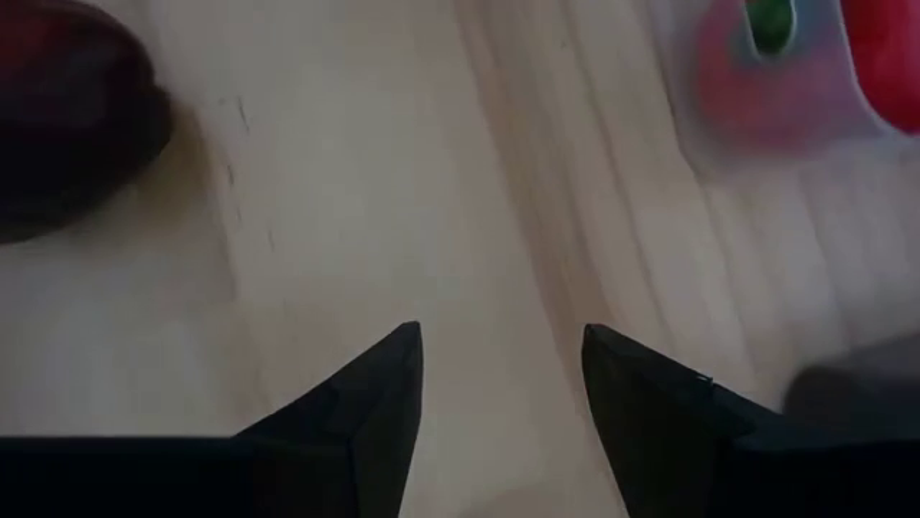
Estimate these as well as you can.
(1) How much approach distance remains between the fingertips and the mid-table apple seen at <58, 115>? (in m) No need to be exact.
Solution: 0.03
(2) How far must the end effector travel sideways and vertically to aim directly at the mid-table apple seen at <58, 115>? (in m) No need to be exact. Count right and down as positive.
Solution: -0.12, -0.05
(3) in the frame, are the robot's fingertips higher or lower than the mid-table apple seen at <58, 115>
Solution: lower
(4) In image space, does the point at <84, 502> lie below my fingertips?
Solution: yes
